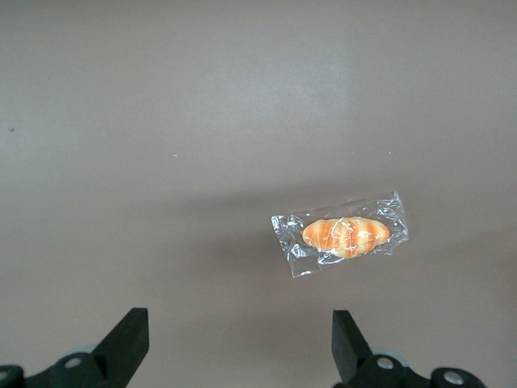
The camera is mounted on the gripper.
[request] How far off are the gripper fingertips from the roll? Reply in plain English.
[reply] The gap is 13.3 inches.
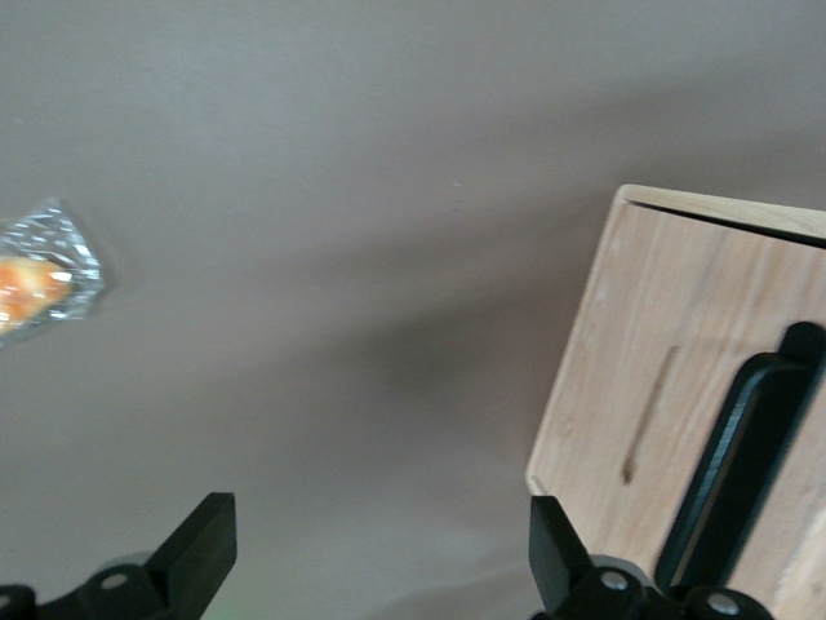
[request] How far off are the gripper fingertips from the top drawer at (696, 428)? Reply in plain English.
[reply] The gap is 10.7 inches.
